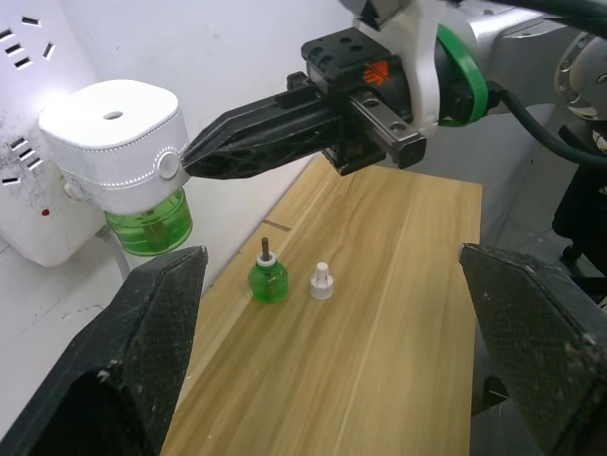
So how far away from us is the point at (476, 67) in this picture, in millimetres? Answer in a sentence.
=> Relative to the camera, the point at (476, 67) sits at a depth of 179 mm.
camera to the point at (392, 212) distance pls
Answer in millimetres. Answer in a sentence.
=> The depth of the point at (392, 212) is 539 mm.
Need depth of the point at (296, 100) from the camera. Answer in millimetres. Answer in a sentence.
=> In camera coordinates, the point at (296, 100) has a depth of 180 mm.
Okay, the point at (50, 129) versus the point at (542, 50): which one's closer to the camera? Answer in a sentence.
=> Out of the point at (50, 129) and the point at (542, 50), closest to the camera is the point at (50, 129).
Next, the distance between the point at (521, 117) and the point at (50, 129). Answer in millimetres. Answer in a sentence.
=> The straight-line distance between the point at (521, 117) and the point at (50, 129) is 234 mm.
